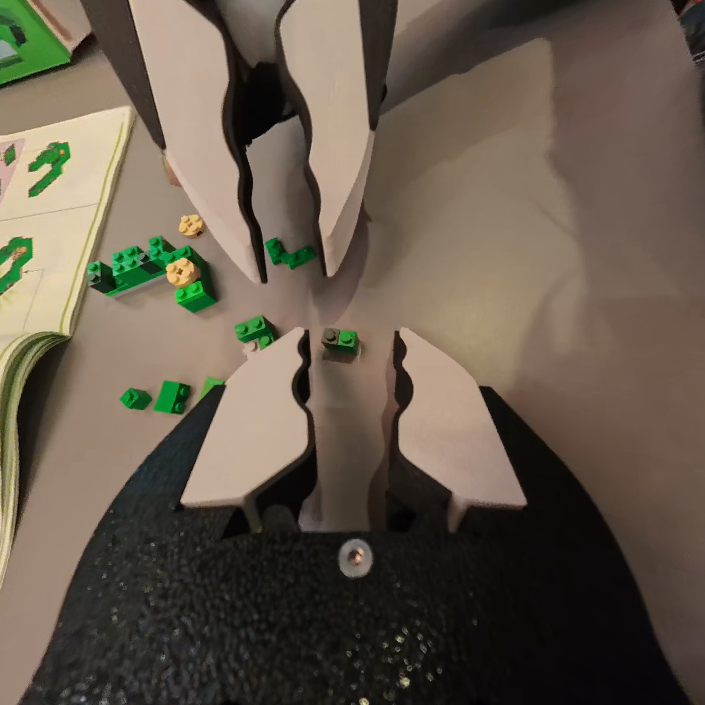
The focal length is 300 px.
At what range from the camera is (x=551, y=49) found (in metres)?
0.19

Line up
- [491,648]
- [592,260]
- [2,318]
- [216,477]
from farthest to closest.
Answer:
[2,318], [592,260], [216,477], [491,648]

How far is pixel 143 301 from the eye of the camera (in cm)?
18.3

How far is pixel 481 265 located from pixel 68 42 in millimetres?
425

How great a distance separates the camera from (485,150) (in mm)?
176

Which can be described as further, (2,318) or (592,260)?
(2,318)

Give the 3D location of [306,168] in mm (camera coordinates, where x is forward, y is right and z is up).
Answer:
(110, -17, 68)

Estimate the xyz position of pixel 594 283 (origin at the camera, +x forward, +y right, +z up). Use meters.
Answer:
(0.142, 0.116, 0.033)

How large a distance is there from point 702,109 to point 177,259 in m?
0.30

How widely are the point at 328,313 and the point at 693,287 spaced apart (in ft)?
0.56

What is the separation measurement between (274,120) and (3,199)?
25.1cm

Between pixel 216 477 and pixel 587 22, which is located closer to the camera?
pixel 216 477

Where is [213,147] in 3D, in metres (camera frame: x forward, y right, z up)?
(0.105, -0.049, 0.072)

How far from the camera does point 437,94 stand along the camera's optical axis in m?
0.20

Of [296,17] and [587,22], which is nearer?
[296,17]

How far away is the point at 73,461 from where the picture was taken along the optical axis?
0.515ft

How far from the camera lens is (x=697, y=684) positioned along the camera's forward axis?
97 millimetres

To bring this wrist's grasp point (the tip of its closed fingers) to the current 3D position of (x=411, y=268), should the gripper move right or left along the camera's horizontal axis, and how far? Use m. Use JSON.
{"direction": "right", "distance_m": 0.032}

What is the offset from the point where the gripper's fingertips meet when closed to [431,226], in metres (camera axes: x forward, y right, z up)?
(0.023, 0.044, 0.062)

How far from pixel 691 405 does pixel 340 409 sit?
5.76 inches

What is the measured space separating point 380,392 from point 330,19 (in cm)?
13.6

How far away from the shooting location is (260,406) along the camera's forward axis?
8.5 centimetres

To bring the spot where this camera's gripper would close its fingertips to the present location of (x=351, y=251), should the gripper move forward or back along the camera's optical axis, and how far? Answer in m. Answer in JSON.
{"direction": "forward", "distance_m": 0.026}

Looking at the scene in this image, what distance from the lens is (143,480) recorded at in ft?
0.21

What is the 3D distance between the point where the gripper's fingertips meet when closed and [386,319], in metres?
0.02

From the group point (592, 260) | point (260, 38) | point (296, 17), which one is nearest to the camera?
point (296, 17)

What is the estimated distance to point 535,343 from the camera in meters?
0.14
